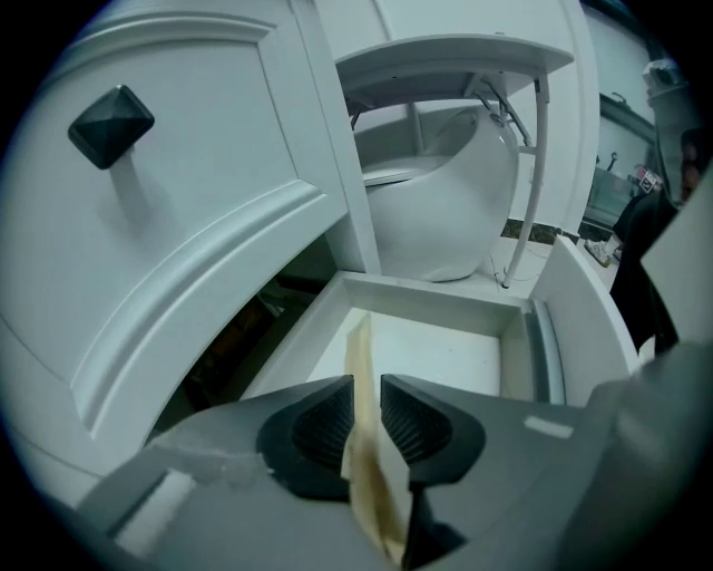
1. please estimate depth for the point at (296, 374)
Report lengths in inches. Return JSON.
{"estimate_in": 6.6}
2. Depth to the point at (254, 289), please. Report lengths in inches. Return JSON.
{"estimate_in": 3.6}
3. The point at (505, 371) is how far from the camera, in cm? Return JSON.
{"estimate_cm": 12.9}
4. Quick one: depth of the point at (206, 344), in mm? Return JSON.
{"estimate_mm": 69}
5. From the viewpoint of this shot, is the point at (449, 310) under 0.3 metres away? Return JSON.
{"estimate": true}
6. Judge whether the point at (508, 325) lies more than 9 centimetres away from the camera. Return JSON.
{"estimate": true}
